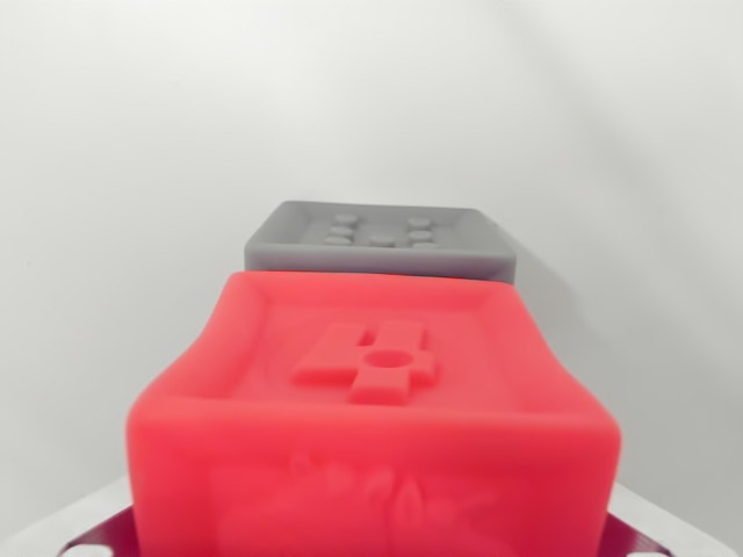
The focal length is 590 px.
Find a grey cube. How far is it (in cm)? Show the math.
Pixel: (305, 234)
Endpoints: (254, 233), (509, 246)
Apparent size = √((509 − 254)² + (246 − 233)²) = 255 px
Physical size ≈ 5.3 cm
Distance from the camera = focal length × physical size ÷ apparent size = 590 × 5.3 ÷ 255 = 12.3 cm
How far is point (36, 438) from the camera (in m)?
0.184
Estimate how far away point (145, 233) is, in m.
0.166
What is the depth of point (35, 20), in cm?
15.0
